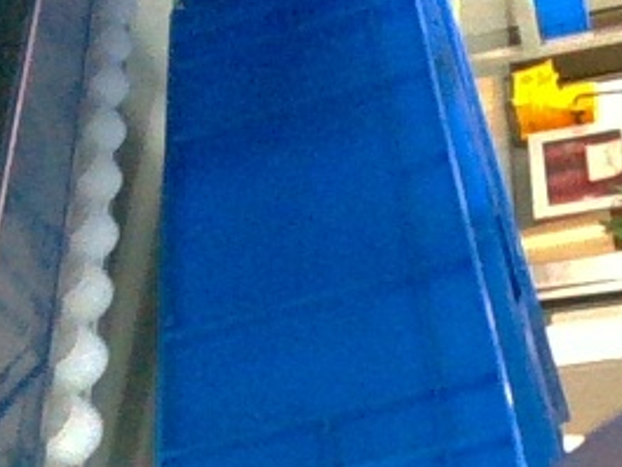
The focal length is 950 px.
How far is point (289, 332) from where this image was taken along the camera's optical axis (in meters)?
0.434

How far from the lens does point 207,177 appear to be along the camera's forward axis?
53.1 cm

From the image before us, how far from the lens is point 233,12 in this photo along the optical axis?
621 millimetres

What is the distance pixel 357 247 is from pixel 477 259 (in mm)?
58

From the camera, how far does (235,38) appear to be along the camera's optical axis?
60.9cm

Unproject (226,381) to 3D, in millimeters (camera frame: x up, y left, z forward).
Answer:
(-67, 37, 427)

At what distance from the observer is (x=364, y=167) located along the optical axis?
19.51 inches

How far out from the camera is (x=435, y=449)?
0.367 m

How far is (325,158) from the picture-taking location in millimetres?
510

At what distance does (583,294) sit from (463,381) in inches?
36.56

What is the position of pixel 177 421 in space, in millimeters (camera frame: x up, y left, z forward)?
(-84, 59, 421)

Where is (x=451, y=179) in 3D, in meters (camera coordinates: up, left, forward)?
(0.026, -0.070, 0.469)

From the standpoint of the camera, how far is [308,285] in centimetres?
44.9

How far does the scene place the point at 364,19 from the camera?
58.4 centimetres
